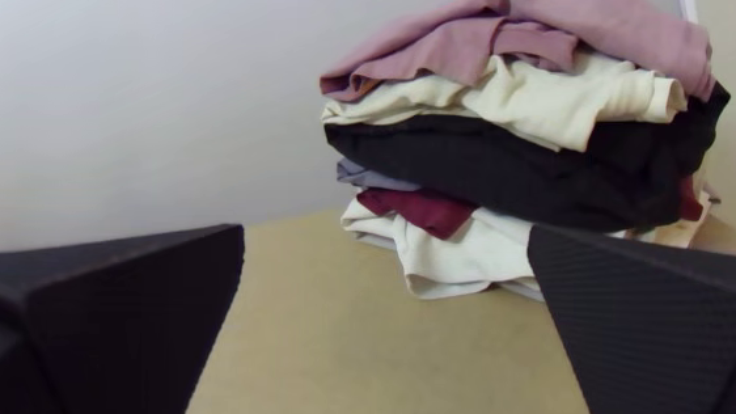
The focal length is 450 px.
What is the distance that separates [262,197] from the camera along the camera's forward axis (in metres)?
0.678

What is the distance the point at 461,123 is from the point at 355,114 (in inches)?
4.50

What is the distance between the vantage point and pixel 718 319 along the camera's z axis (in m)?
0.044

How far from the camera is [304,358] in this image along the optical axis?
31.9 centimetres

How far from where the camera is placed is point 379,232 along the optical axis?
43.6cm

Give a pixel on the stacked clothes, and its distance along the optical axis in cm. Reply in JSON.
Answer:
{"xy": [538, 150], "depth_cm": 26.1}

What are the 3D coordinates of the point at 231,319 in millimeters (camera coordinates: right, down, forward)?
(-124, 106, 391)

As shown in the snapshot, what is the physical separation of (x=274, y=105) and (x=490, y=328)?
1.503 ft

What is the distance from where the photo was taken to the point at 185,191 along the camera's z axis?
678 millimetres

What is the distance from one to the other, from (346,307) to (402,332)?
66 millimetres

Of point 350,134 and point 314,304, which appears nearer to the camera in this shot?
point 314,304

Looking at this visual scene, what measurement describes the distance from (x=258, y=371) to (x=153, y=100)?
48.5 cm

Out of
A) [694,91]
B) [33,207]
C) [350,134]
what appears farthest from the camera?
[33,207]

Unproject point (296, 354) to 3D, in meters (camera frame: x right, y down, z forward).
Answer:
(-0.054, 0.112, 0.325)

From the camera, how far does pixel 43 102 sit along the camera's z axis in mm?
625

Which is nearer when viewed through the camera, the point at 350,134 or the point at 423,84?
the point at 423,84

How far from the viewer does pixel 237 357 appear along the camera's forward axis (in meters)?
0.336

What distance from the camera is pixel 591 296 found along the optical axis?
0.253 ft
